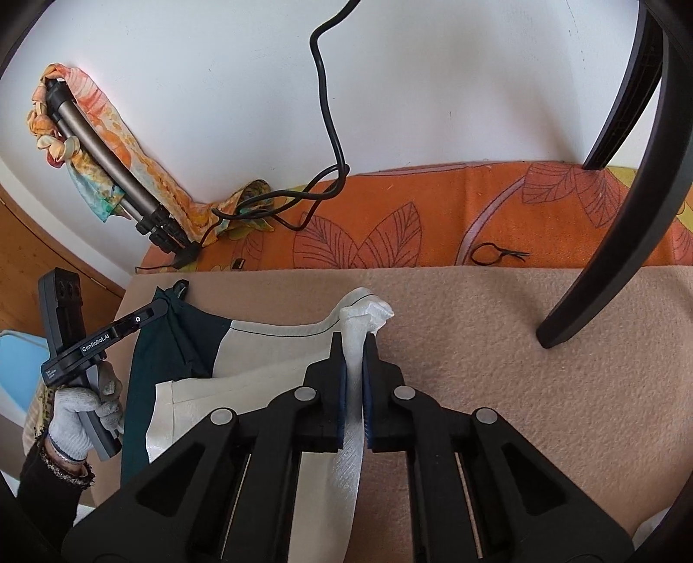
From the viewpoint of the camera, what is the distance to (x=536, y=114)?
0.112 m

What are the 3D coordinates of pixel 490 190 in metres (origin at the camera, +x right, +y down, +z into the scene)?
(0.090, -0.052, 0.145)

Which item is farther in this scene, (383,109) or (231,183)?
(231,183)

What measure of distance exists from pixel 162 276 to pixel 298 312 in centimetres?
27.8

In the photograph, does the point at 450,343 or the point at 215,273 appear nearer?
the point at 450,343

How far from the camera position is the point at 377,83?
0.438ft

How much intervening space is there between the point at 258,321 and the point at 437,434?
140 mm

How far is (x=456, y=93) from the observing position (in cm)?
12.4

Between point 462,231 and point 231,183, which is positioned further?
point 231,183

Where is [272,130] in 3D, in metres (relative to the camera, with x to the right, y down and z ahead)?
(-0.061, -0.114, 0.185)

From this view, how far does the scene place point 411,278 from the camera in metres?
0.138

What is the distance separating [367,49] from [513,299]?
15.5 centimetres

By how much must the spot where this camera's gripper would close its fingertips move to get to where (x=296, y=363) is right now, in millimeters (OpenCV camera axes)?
(-30, 13, 10)

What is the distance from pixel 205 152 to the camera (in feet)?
0.722

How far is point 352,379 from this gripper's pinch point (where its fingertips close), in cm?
2.9

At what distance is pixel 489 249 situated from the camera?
0.419 ft

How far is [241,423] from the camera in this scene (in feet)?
0.204

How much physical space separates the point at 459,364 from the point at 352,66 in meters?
0.171

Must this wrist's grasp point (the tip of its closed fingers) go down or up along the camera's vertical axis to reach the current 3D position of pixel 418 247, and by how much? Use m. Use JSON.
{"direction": "up", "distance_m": 0.051}

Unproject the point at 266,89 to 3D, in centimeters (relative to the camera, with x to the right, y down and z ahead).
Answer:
(-5.8, -13.0, 15.0)

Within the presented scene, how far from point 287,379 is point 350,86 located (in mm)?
178

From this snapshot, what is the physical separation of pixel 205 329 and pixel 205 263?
92 mm

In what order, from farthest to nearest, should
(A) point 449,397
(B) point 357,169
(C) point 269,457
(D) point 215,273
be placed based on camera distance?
1. (D) point 215,273
2. (B) point 357,169
3. (A) point 449,397
4. (C) point 269,457

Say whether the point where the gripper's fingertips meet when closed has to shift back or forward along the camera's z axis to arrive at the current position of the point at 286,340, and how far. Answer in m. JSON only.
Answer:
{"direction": "forward", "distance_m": 0.022}

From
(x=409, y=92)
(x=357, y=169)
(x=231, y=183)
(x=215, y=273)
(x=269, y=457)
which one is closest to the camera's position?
(x=269, y=457)

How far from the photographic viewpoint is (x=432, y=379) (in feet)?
0.348

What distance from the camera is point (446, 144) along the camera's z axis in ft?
0.528
